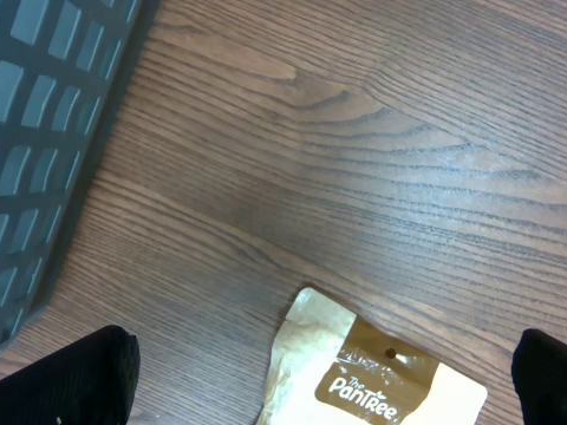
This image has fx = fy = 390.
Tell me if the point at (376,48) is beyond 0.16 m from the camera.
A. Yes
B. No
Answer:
A
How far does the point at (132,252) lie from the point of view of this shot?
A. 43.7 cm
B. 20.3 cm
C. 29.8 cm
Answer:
C
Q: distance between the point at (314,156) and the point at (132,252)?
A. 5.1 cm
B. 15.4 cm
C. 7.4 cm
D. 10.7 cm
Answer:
B
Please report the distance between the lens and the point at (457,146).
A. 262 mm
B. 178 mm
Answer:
A
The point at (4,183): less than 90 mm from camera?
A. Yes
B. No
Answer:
B
